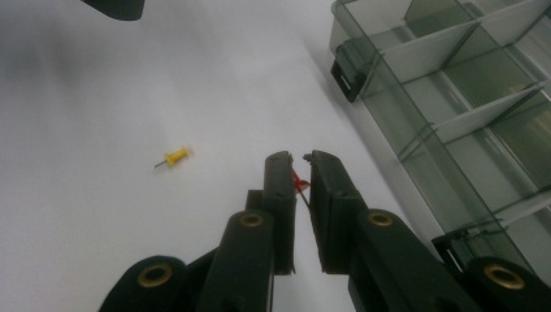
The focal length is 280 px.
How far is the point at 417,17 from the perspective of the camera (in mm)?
194

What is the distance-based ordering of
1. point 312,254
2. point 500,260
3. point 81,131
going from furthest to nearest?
point 81,131 → point 312,254 → point 500,260

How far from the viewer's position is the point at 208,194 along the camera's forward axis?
16.5cm

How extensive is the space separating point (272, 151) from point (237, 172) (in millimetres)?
25

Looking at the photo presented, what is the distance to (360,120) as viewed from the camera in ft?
0.59

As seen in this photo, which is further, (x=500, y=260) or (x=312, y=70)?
(x=312, y=70)

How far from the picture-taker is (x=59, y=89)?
0.638ft

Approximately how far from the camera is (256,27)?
0.700 ft

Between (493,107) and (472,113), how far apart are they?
1.6 cm

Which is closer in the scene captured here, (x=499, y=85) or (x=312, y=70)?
(x=499, y=85)

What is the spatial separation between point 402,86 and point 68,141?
0.20 meters

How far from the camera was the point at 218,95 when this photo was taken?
191 mm

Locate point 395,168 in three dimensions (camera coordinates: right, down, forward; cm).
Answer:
(7.2, 0.7, 16.8)

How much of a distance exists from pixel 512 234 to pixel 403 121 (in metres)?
0.09

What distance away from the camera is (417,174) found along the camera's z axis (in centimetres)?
15.5

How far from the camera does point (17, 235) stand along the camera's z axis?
158 mm

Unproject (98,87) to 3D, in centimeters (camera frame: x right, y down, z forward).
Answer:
(-12.3, -4.7, 19.4)
